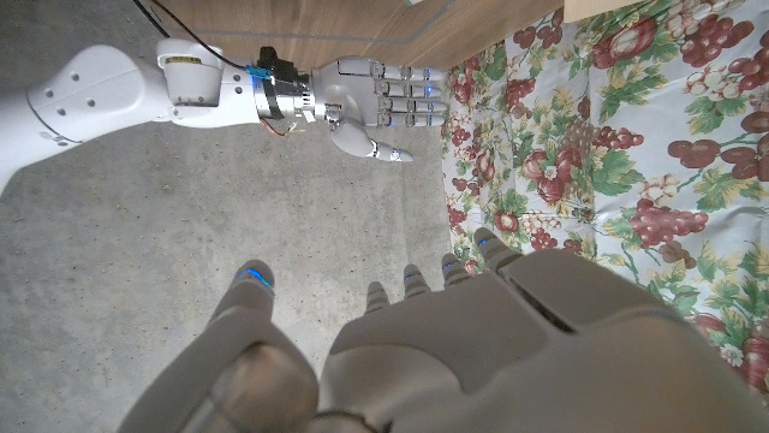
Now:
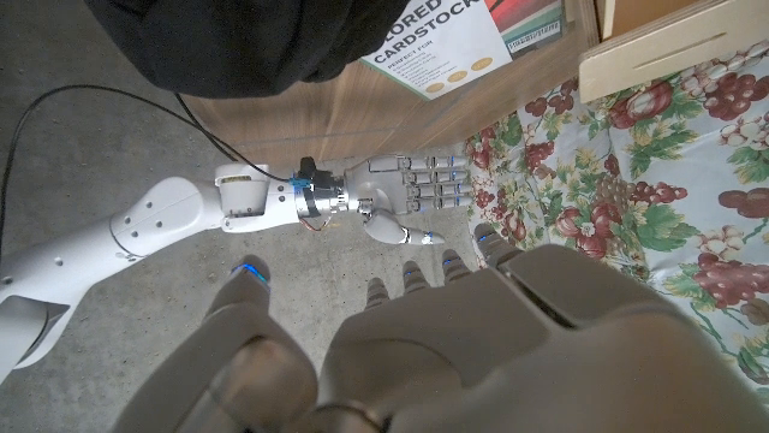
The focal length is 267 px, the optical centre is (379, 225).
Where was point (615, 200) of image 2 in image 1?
[580, 144]
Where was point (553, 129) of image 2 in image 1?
[537, 64]
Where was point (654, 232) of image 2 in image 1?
[606, 177]
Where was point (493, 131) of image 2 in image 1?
[478, 62]
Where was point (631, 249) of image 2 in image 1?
[584, 193]
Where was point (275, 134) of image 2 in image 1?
[232, 22]
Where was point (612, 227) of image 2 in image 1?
[572, 172]
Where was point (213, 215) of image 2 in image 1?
[158, 103]
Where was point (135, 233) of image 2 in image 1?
[61, 111]
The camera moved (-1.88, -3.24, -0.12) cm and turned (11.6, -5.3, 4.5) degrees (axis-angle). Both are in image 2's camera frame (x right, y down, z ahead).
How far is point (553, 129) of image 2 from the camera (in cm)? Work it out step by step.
Match in image 1: (537, 64)
Lens distortion: small, but non-square pixels can throw off triangulation
Estimated depth ≈ 66.9 cm
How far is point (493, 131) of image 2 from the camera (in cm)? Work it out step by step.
Match in image 1: (478, 62)
Lens distortion: small, but non-square pixels can throw off triangulation
Estimated depth ≈ 84.6 cm
